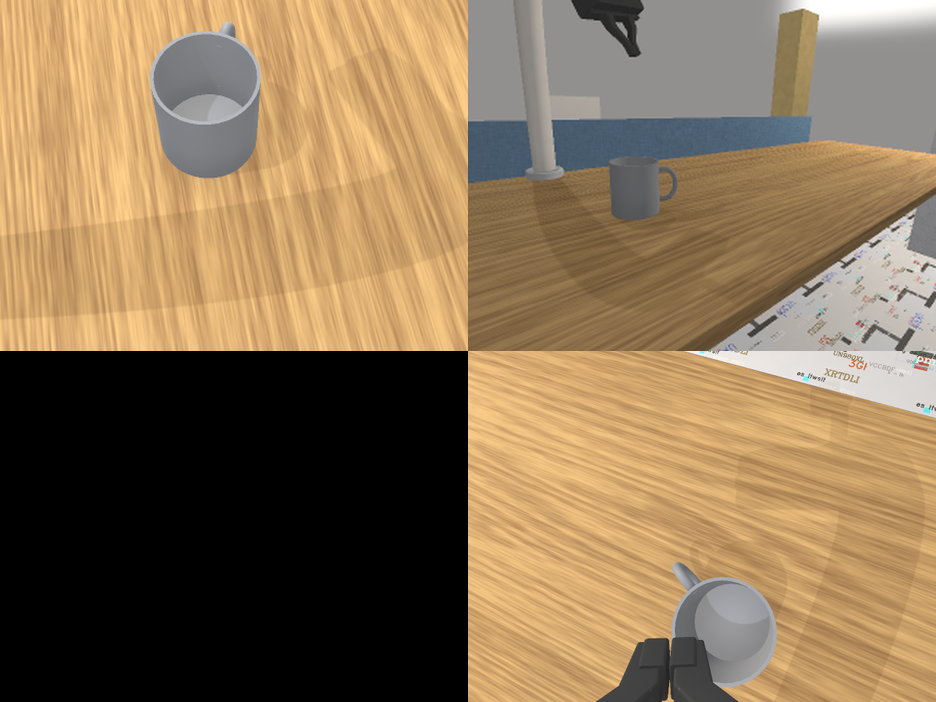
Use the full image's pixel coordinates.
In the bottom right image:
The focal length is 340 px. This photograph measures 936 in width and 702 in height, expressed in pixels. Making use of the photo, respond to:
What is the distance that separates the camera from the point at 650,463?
1.450 feet

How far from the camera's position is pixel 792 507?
0.400 metres

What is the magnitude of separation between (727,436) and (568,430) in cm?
22.4

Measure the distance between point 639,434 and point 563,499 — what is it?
13.5 cm

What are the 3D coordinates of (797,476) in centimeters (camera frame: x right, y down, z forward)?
(11.5, -6.1, 40.7)

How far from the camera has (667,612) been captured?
400 mm

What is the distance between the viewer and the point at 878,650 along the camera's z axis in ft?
1.167

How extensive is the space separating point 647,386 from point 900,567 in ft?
1.280

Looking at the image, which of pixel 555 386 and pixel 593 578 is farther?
pixel 555 386

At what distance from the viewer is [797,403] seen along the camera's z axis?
1.395 ft

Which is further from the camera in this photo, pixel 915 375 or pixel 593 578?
pixel 915 375

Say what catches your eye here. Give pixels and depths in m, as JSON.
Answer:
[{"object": "mug", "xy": [726, 625], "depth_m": 0.382}]

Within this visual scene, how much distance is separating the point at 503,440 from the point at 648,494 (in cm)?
23.8

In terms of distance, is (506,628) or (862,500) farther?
(506,628)

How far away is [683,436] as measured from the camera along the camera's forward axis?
44.2cm

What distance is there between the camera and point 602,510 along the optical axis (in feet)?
1.443

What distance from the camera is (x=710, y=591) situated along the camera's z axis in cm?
39.2

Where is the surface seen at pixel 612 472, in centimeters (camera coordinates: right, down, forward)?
(-12.0, -7.3, 44.9)
